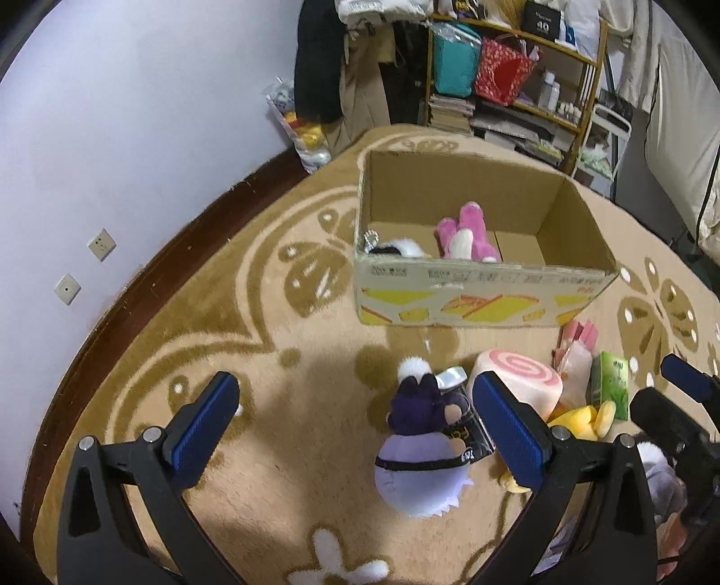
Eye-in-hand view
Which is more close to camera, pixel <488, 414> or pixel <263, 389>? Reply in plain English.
The closer one is pixel <488, 414>.
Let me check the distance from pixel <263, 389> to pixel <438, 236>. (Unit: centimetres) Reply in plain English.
Just about 26.3 centimetres.
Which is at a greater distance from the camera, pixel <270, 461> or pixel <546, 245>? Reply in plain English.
Probably pixel <546, 245>.
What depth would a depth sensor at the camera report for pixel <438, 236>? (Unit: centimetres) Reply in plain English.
Around 33.0 centimetres.
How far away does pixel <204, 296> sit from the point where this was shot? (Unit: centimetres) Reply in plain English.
About 31.1 centimetres.
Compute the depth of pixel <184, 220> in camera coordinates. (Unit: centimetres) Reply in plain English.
Its depth is about 93.1 centimetres.
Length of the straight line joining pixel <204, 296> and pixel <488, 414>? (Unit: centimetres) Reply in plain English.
Around 33.0 centimetres.
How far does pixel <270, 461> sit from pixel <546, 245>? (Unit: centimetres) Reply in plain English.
Somewhere around 39.9 centimetres.
